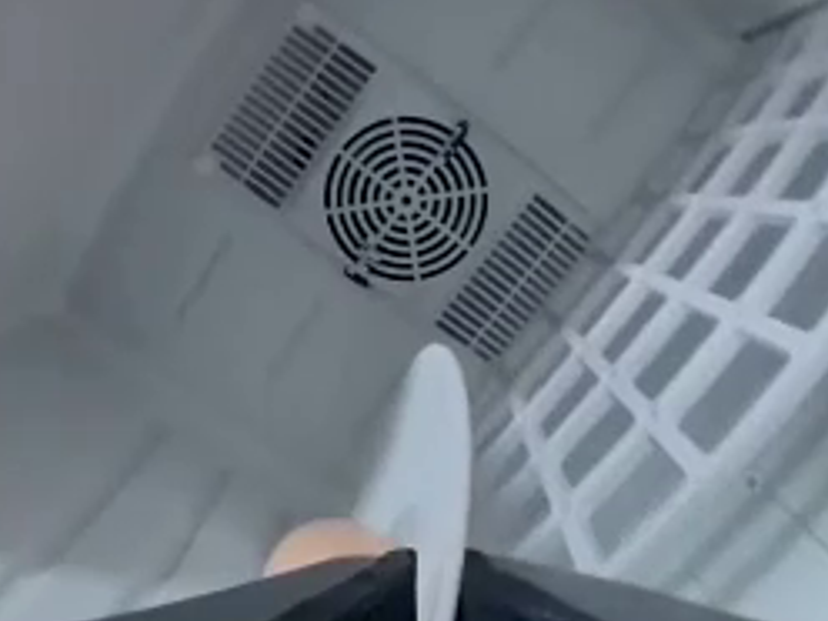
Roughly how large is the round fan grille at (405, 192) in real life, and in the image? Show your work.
Physical size: about 8.2 cm
Endpoints: (405, 118), (405, 282)
Apparent size = 282 - 118 = 164 px
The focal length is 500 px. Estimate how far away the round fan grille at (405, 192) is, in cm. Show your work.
Depth = focal length * physical size / apparent size = 500 * 8.2 / 164 = 25.0 cm
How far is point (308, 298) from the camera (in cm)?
26.0
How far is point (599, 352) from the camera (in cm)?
17.0
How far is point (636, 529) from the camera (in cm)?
10.5
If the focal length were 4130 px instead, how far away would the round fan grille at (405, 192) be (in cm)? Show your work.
Depth = focal length * physical size / apparent size = 4130 * 8.2 / 164 = 206.5 cm
